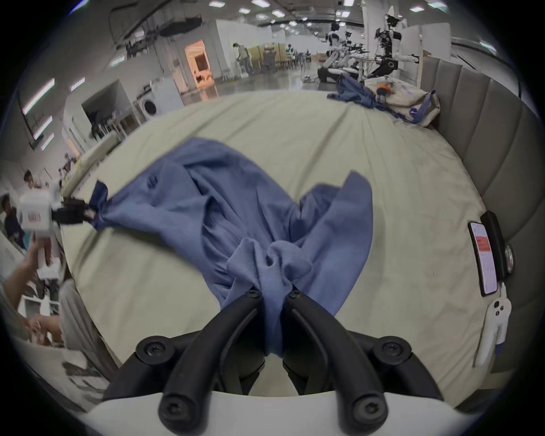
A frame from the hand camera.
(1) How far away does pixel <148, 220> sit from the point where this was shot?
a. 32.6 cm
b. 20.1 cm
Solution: b.
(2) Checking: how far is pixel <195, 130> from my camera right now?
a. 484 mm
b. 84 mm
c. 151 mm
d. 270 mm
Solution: a.
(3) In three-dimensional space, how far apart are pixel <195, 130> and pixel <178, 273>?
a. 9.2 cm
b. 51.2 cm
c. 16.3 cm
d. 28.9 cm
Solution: b.
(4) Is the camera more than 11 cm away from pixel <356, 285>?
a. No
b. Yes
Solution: b.
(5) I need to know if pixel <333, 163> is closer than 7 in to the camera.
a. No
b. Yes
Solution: a.
